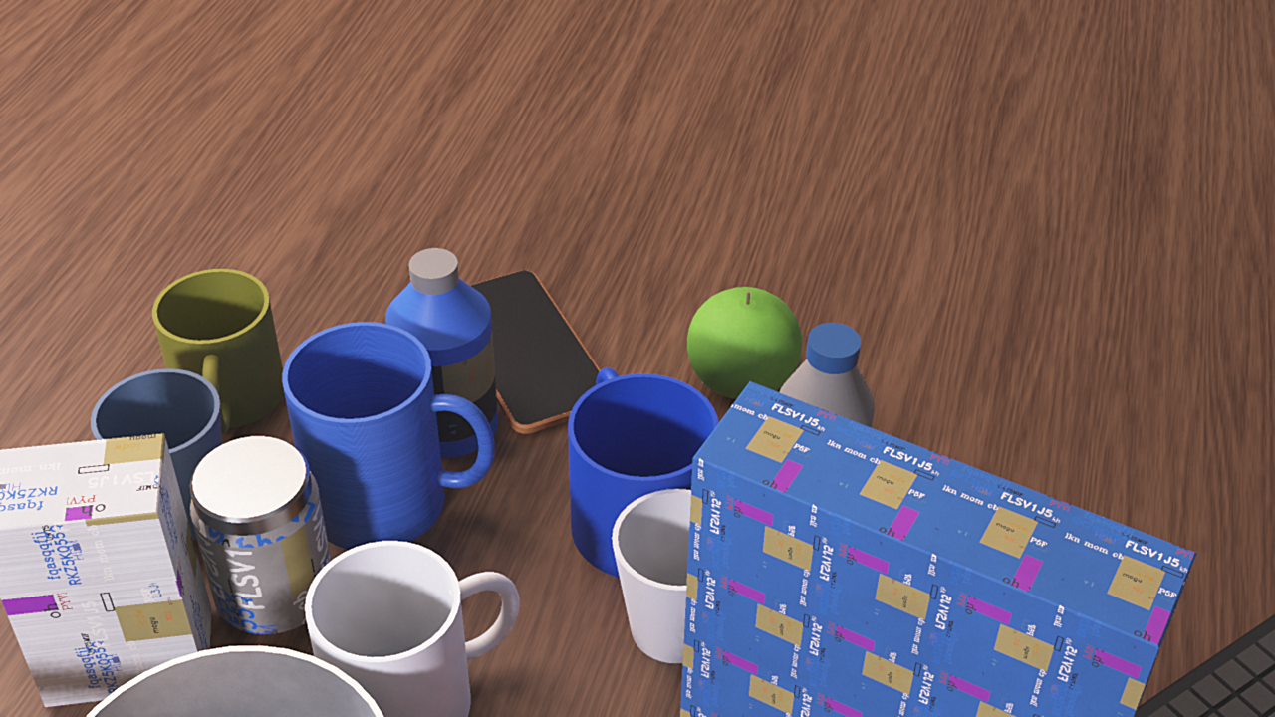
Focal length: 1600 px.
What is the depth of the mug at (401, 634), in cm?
86.4
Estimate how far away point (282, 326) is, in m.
1.159
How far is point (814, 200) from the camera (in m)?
1.276
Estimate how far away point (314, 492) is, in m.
0.923
